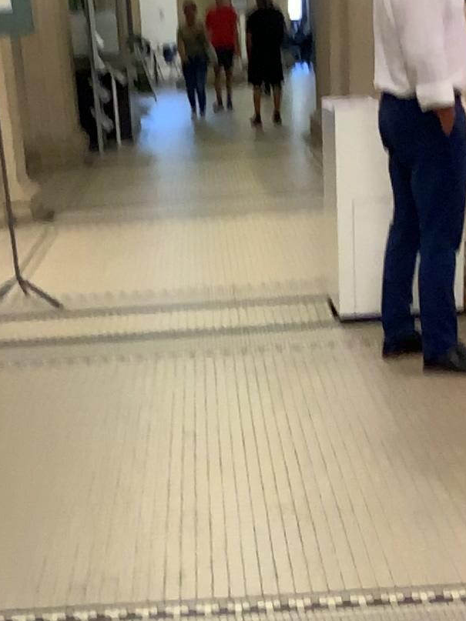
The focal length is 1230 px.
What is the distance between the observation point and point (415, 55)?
487cm

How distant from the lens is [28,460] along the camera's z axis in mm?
4088

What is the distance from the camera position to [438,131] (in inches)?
195

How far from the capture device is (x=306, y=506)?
358 centimetres

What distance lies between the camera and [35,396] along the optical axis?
4743mm

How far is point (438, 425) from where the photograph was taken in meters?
4.18
